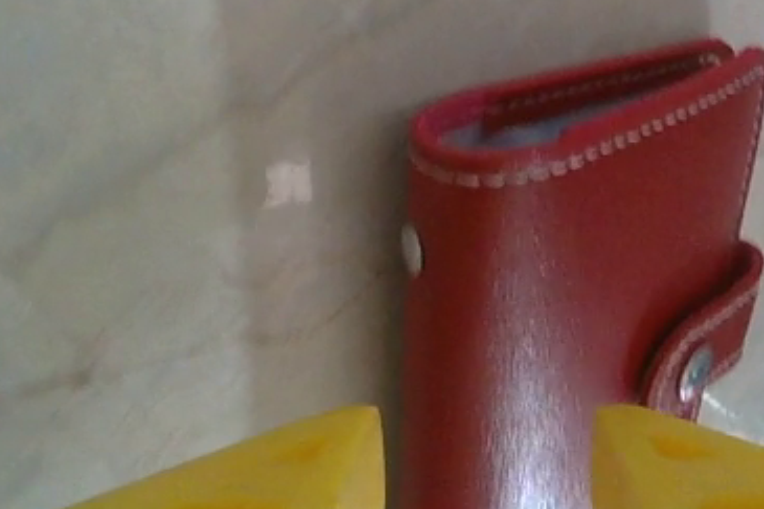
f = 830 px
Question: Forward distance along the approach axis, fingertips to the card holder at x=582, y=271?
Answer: The along-axis distance from the fingertips to the card holder at x=582, y=271 works out to 25 millimeters.

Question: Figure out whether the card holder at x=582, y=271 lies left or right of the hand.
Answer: Horizontally, the card holder at x=582, y=271 is offset from the gripper to the right.

